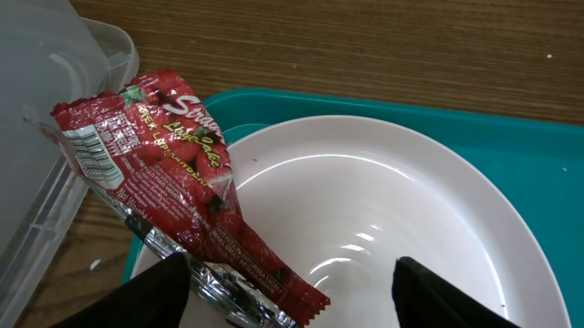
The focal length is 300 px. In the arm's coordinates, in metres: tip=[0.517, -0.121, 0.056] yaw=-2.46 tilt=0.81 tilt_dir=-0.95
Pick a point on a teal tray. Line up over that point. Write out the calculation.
Teal tray: pixel (524, 151)
Where the gripper would land: (288, 269)
Error right in the image ≈ 0.142 m
Error up in the image ≈ 0.067 m
Image right, in the arm's axes = (cos(yaw), sin(yaw)) = (cos(-2.46), sin(-2.46)) = (-0.777, -0.630)
Image up, in the arm's axes = (-sin(yaw), cos(yaw)) = (0.630, -0.777)
Move = error right × image right + error up × image up = 0.142 × (-0.777, -0.630) + 0.067 × (0.630, -0.777) = (-0.068, -0.142) m
Goal = tip + move = (0.517, -0.121) + (-0.068, -0.142) = (0.449, -0.263) m
Length of the move = √((-0.068)² + (-0.142)²) = 0.157 m
Lined up already (within 0.02 m)? 0.157 ≥ 0.02, so no
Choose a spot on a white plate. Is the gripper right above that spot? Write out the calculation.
White plate: pixel (361, 196)
Where the gripper would land: (288, 269)
Error right in the image ≈ 0.040 m
Error up in the image ≈ 0.037 m
Image right, in the arm's axes = (cos(yaw), sin(yaw)) = (cos(-2.46), sin(-2.46)) = (-0.777, -0.630)
Image up, in the arm's axes = (-sin(yaw), cos(yaw)) = (0.630, -0.777)
Move = error right × image right + error up × image up = 0.040 × (-0.777, -0.630) + 0.037 × (0.630, -0.777) = (-0.008, -0.054) m
Goal = tip + move = (0.517, -0.121) + (-0.008, -0.054) = (0.509, -0.175) m
Length of the move = √((-0.008)² + (-0.054)²) = 0.055 m
Lined up (within 0.02 m)? 0.055 ≥ 0.02, so no
